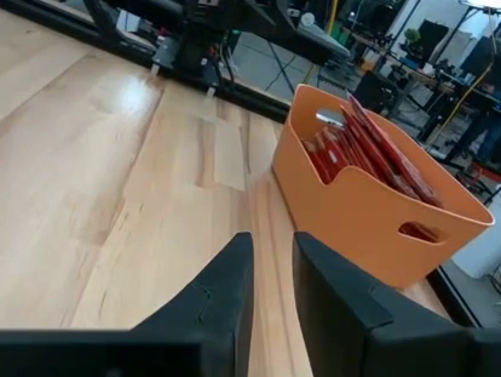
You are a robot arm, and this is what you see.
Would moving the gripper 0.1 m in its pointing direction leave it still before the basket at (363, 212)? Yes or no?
Yes.
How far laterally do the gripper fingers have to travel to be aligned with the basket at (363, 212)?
Right 0.11 m.
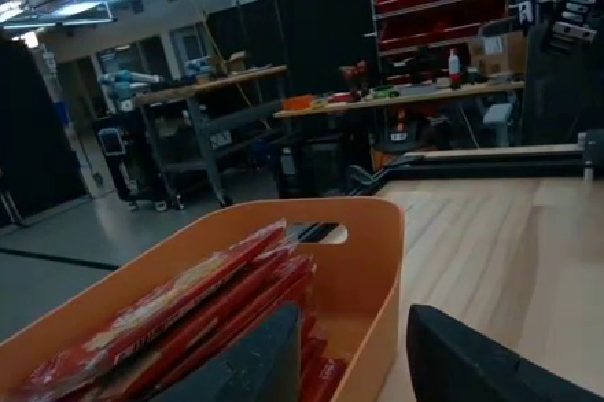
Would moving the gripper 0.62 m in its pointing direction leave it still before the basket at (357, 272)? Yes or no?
No.
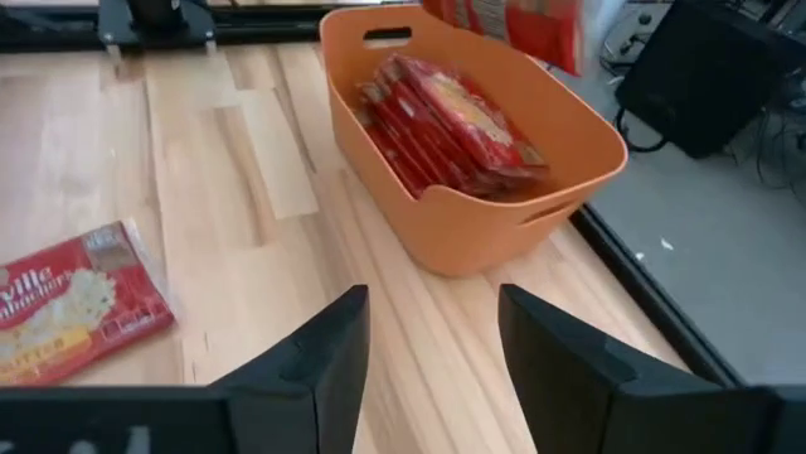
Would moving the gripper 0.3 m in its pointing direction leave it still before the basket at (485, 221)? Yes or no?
No.
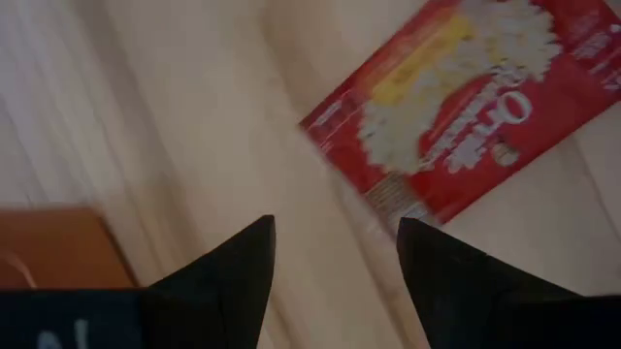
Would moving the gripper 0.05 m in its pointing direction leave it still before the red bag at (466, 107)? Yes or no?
Yes.
